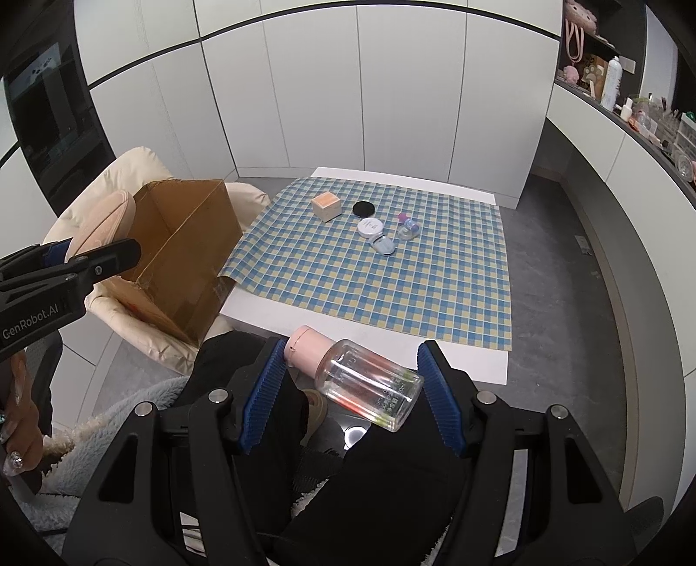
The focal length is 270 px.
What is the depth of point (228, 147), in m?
1.537
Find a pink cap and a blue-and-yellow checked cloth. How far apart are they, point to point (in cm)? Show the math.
Pink cap: pixel (308, 346), depth ≈ 11.0 cm
Blue-and-yellow checked cloth: pixel (443, 285), depth ≈ 51.3 cm
Offset in the image plane ≈ 20.4 cm
Depth offset = 51.3 - 11.0 = 40.3 cm
Total distance = sqrt(offset in the image plane^2 + depth offset^2) = sqrt(20.4^2 + 40.3^2) = 45.2 cm
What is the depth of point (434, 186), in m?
0.721
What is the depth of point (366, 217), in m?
0.646
